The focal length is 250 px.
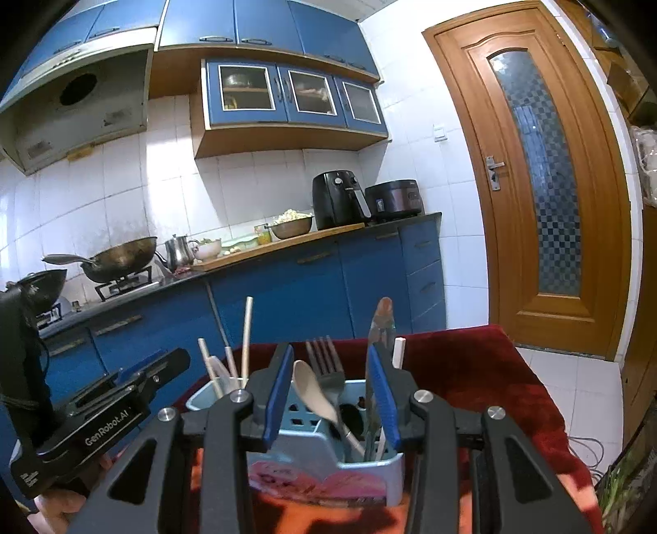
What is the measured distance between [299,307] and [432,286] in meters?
0.852

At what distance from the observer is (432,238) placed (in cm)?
129.8

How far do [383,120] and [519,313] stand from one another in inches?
54.79

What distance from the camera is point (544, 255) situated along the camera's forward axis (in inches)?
35.32

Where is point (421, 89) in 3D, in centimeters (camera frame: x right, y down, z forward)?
(53.0, -112.9, 105.9)

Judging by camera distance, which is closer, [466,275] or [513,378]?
[513,378]

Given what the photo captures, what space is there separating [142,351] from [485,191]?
1.544 meters

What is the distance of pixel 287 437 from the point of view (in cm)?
14.9

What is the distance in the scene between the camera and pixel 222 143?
926mm

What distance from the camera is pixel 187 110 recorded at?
902 millimetres

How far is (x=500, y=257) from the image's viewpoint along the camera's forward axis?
1.095m

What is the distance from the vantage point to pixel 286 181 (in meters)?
1.290

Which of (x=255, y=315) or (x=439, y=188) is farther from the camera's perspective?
(x=439, y=188)

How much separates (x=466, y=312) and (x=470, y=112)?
115.0 cm

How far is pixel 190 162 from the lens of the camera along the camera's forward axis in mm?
967

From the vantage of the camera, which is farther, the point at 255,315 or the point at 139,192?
the point at 139,192

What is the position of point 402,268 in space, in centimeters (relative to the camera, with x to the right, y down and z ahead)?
(34.1, -7.8, 114.1)
